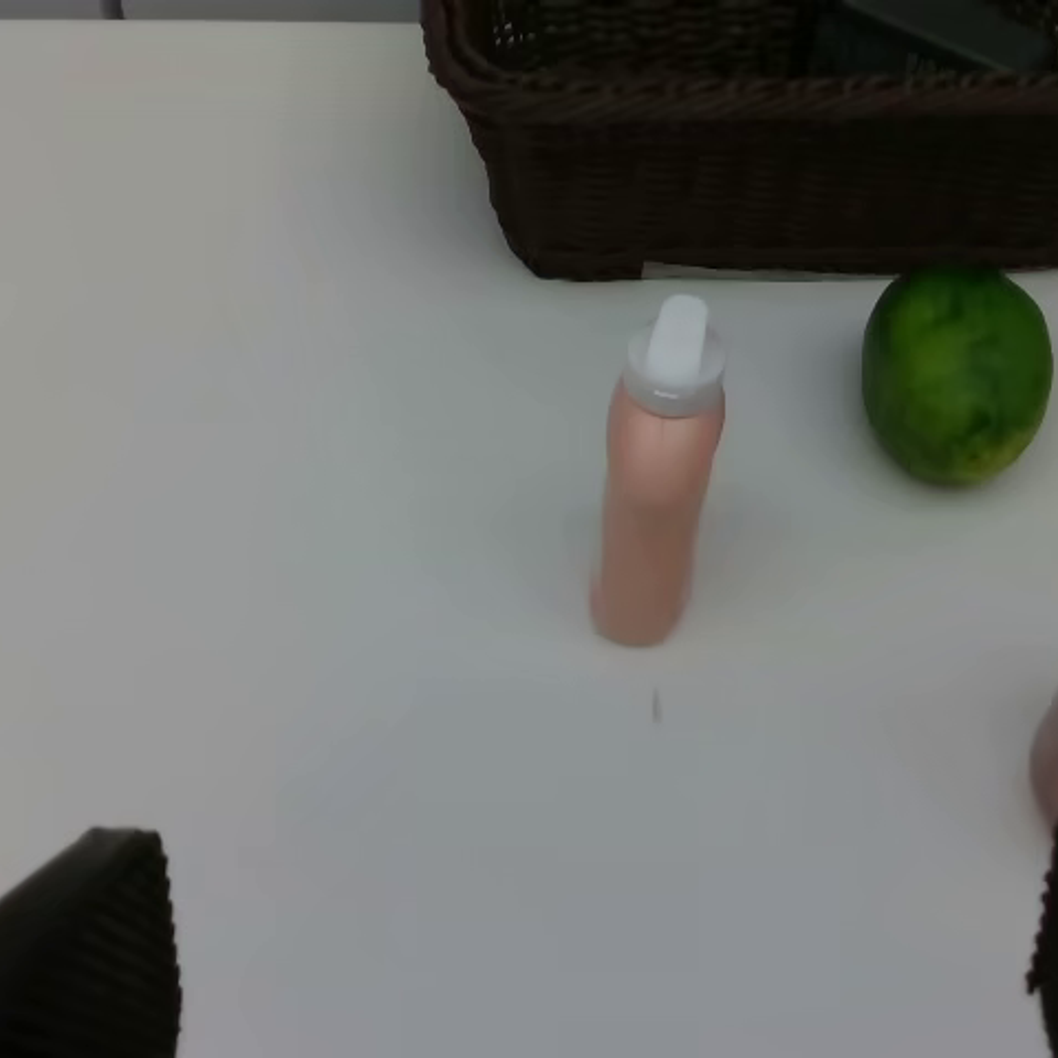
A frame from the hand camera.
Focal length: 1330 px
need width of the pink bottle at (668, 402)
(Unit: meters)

0.028 m

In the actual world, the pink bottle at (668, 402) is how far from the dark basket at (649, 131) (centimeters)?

14.8 cm

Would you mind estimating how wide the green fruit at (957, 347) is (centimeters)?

6.1 cm

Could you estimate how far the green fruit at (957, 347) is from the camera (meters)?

0.431 m

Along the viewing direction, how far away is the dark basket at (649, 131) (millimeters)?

456 mm

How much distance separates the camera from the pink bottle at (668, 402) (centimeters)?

34.9 cm

